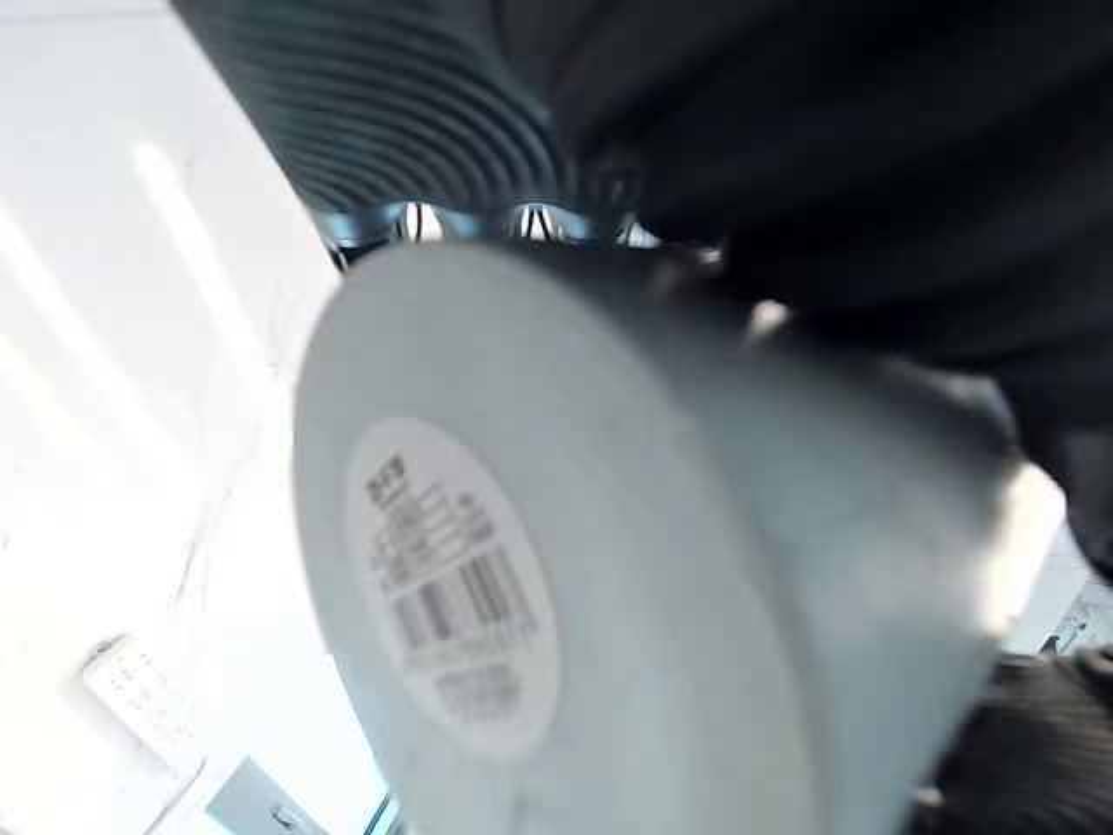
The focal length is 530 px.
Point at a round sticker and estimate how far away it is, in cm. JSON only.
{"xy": [449, 574], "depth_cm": 7.4}
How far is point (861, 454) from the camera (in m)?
0.058
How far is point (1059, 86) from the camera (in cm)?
3.7
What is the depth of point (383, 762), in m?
0.096
